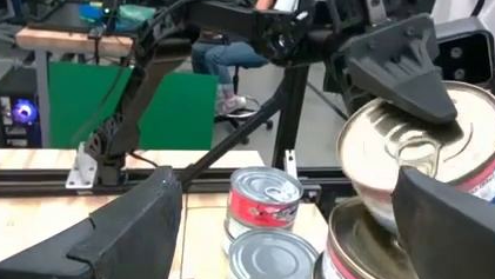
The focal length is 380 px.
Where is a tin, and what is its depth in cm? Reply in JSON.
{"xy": [265, 192], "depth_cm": 44.6}
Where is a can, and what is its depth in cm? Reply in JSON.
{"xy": [387, 140], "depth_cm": 20.5}
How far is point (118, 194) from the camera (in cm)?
80.0
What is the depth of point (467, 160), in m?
0.175
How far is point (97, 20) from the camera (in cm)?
219.8
